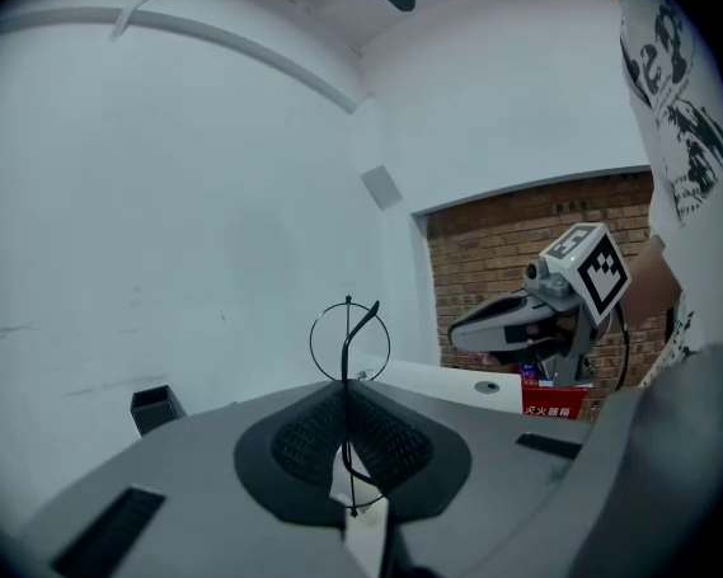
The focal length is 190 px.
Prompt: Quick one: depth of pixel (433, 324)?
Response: about 117.7 cm

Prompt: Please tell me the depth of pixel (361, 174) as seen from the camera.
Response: about 97.3 cm

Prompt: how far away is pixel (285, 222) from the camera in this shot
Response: about 59.9 cm

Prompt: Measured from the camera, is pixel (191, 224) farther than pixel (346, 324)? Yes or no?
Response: no

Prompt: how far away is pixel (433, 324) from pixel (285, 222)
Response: about 102.3 cm

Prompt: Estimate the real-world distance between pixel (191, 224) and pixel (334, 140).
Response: about 81.7 cm

